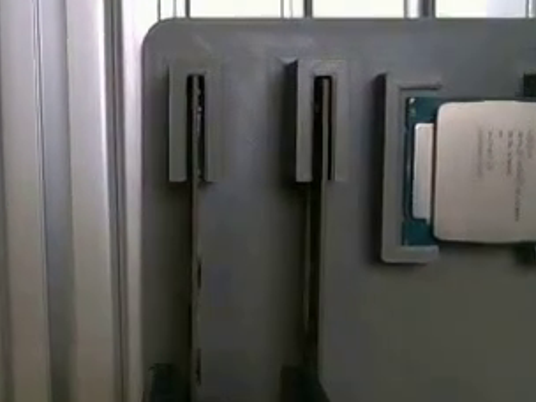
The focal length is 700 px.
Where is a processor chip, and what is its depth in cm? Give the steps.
Position in the image: (496, 145)
Opposite edges: (497, 101), (497, 242)
Span in the image = 242 - 101 = 141 px
True span ≈ 4.2 cm
Distance = focal length * true span / span in the image = 700 * 4.2 / 141 = 20.9 cm
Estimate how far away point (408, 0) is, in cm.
22.5
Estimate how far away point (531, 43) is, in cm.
21.7
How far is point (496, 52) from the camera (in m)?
0.217
